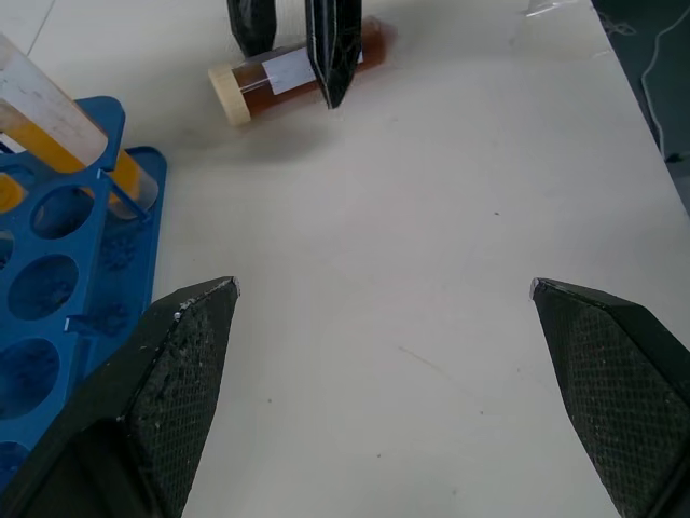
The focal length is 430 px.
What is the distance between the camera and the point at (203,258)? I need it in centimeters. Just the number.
22.0
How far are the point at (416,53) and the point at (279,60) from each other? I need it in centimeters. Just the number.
9.2
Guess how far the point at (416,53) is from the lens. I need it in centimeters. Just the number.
26.8
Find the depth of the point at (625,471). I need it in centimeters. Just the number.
6.9
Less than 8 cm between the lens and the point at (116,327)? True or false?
False
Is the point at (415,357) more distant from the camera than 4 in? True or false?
True
